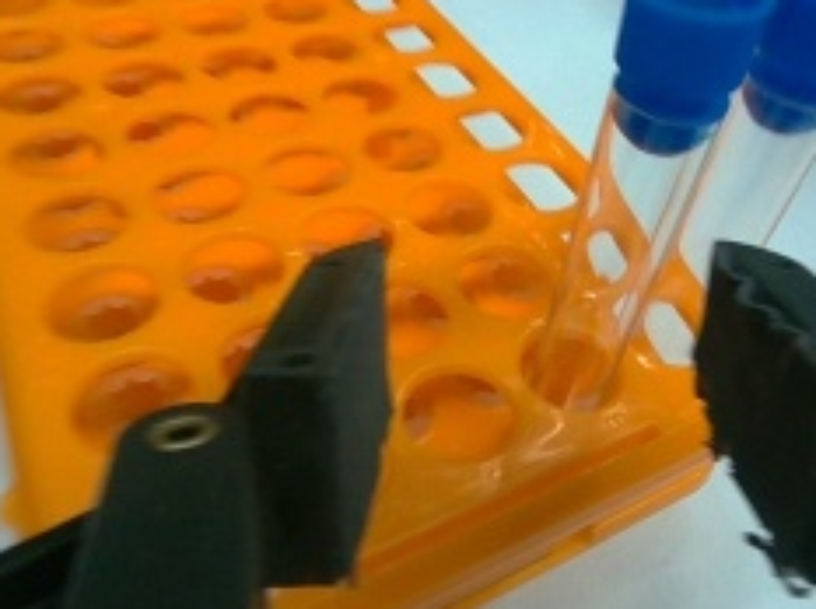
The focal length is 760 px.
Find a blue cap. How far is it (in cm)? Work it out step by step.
Position in the image: (702, 1)
Edge pixels: (616, 44), (748, 65)
Size in the image = √((748 - 616)² + (65 - 44)²) = 134 px
Physical size ≈ 1.5 cm
Distance from the camera = focal length · physical size / size in the image = 760 · 1.5 / 134 = 8.5 cm
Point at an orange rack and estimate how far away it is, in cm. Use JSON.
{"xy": [225, 110], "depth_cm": 17.3}
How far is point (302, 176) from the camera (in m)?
0.16
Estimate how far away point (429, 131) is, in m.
0.18
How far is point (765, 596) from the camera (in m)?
0.16
